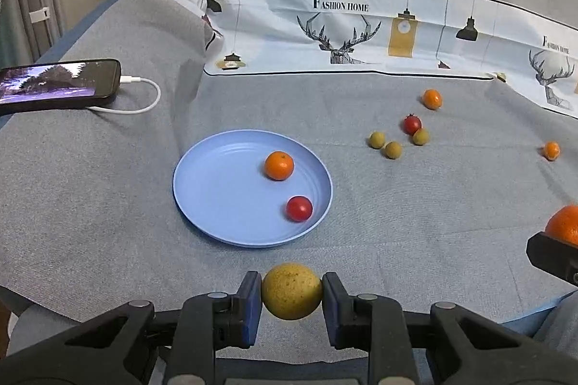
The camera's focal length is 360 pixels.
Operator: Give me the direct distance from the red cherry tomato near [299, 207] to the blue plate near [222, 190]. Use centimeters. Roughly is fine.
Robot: Around 10 cm, point to point.
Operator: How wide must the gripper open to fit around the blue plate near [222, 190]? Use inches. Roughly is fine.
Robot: Just about 8 in.
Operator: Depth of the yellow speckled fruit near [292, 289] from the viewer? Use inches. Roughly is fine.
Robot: Around 5 in.
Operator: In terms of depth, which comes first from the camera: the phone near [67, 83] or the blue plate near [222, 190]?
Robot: The closer one is the phone.
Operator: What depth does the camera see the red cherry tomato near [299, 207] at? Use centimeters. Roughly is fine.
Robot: Roughly 42 cm.
